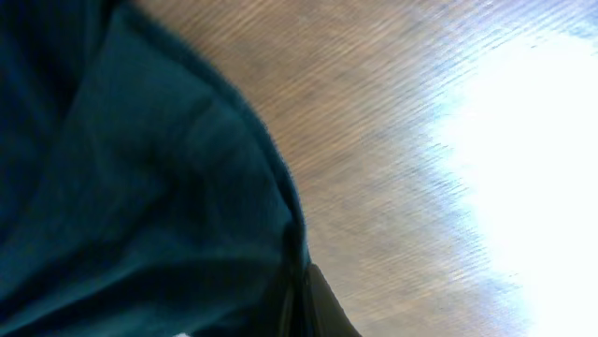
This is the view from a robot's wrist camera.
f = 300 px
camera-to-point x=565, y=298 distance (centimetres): 14
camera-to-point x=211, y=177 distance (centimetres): 12
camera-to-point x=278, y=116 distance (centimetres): 11
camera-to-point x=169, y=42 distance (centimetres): 10
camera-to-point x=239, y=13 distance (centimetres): 10
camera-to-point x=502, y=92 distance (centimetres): 10
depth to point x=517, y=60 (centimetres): 10
